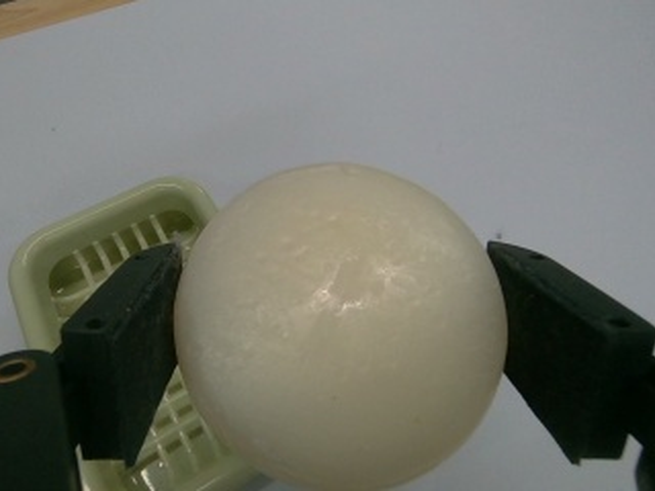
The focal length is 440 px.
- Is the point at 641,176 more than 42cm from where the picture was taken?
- no
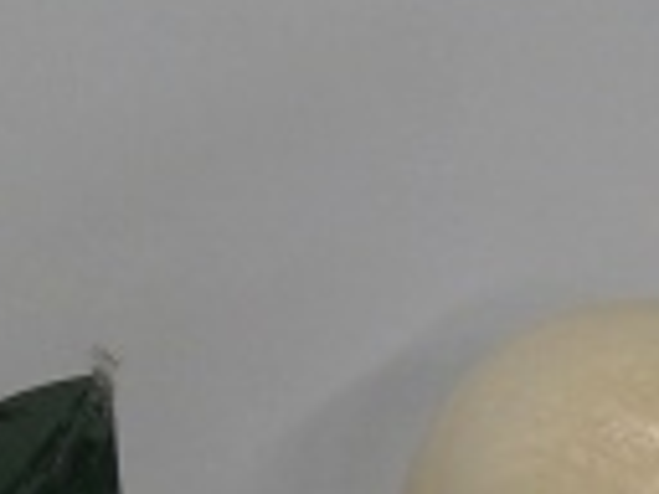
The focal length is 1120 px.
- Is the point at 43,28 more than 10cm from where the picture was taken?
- yes
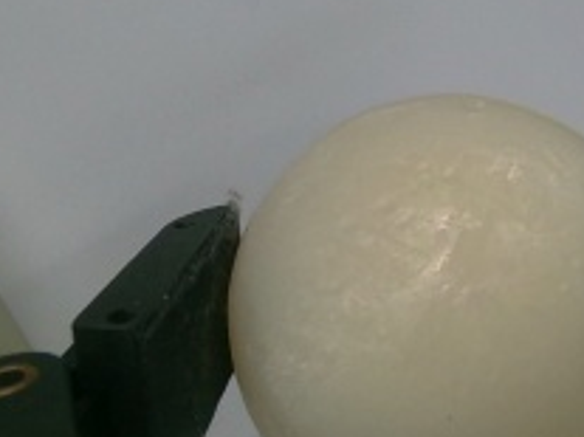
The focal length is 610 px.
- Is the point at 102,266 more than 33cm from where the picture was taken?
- no
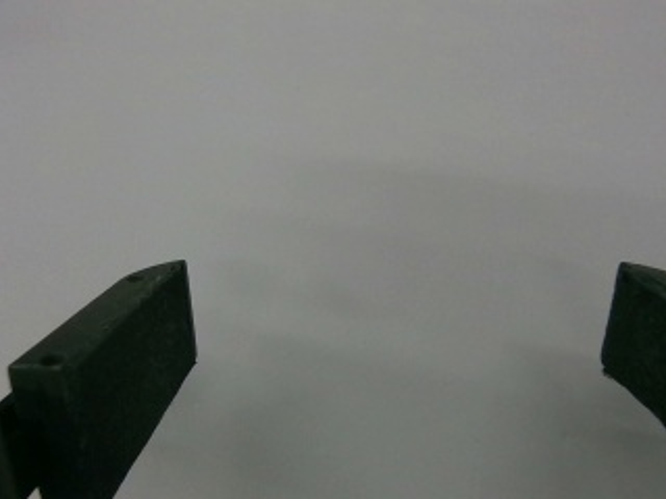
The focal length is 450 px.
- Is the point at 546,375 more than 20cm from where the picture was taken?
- no
